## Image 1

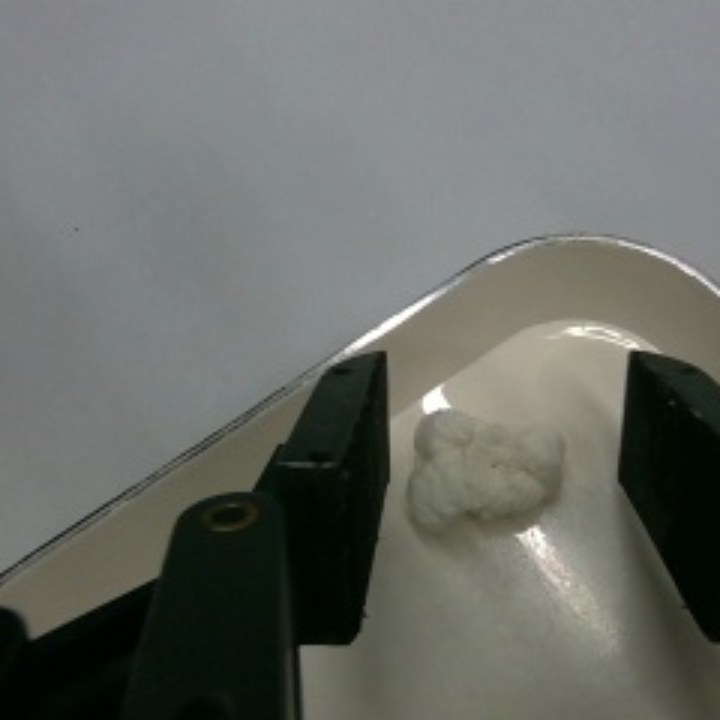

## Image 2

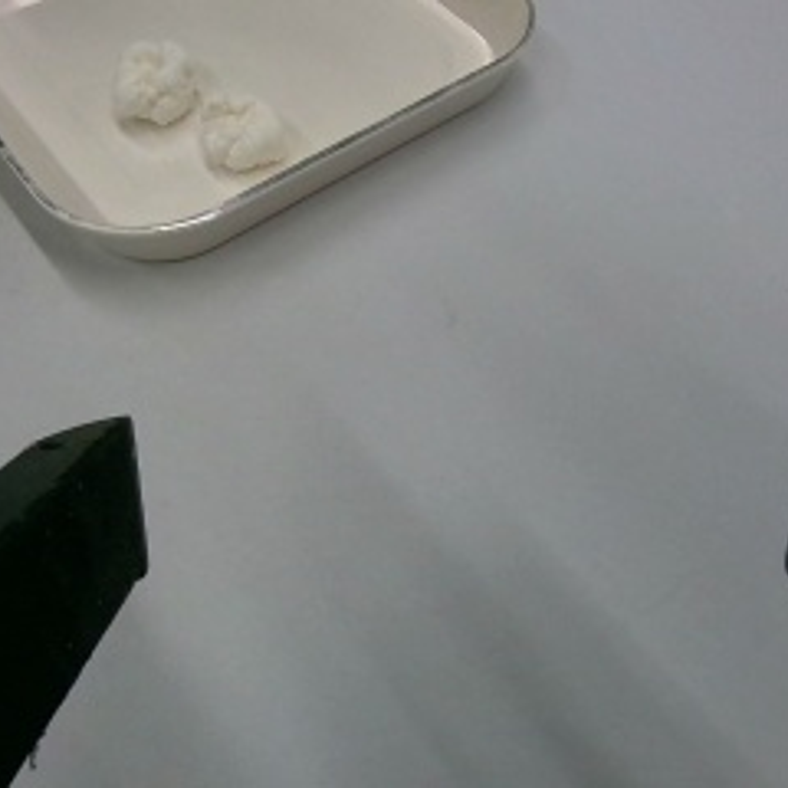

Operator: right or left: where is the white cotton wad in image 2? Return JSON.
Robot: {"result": "left"}
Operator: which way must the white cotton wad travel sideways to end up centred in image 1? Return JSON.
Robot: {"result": "left"}
